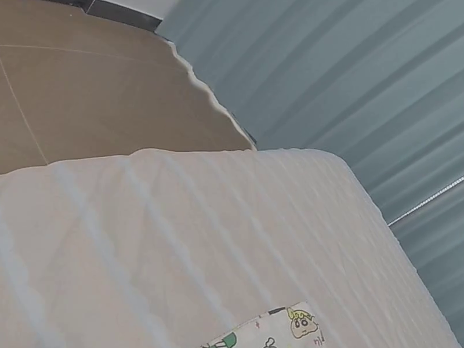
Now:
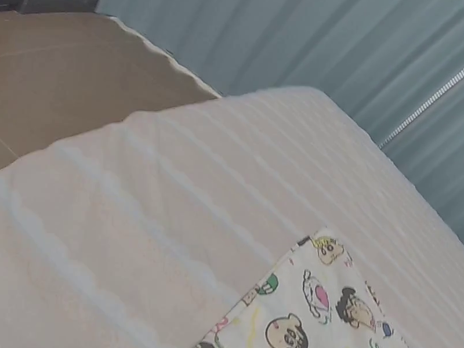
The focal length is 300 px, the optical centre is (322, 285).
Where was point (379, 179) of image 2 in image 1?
[379, 257]
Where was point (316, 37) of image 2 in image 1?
[352, 107]
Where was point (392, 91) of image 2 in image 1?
[414, 172]
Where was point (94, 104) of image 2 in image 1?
[130, 121]
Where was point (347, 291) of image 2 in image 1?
out of view
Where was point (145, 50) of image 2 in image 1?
[193, 82]
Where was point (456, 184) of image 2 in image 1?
[460, 273]
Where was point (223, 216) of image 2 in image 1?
[194, 272]
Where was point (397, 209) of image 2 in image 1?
[391, 290]
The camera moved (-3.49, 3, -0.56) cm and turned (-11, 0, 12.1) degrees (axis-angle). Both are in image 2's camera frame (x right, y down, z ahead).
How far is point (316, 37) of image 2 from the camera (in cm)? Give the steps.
Same point in image 1: (352, 107)
Lens distortion: too large to triangulate
Depth by eye ≈ 106.7 cm
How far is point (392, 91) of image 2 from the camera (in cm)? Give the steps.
Same point in image 1: (414, 172)
Lens distortion: too large to triangulate
Depth by eye ≈ 114.2 cm
